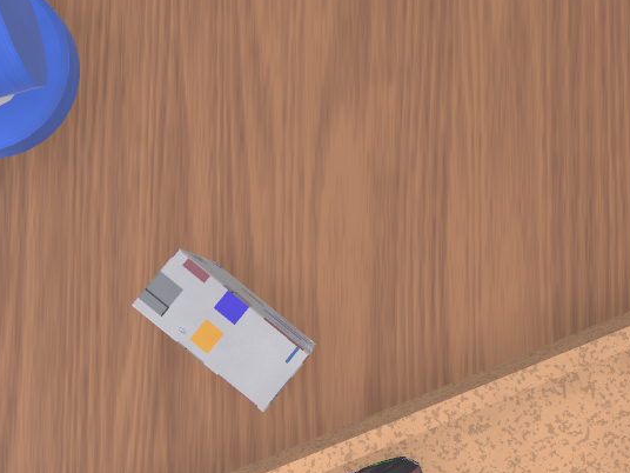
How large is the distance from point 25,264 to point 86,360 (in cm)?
7.5

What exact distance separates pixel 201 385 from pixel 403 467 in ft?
0.48

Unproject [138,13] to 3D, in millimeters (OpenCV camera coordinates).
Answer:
(-118, -149, 698)

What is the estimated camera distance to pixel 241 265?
68.5 centimetres

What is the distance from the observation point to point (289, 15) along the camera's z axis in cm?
69.6

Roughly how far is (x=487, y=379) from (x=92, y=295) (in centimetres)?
26.4

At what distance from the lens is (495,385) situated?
60.2 cm

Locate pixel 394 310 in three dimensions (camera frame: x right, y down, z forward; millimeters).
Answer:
(53, 49, 681)

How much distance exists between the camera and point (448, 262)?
68.2 cm

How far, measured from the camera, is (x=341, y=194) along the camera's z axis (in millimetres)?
687

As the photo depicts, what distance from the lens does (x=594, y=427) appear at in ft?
2.20

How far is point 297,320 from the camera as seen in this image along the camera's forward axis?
0.68 m

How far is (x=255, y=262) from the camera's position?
68.5 cm

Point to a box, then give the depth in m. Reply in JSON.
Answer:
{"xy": [225, 326], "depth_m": 0.519}
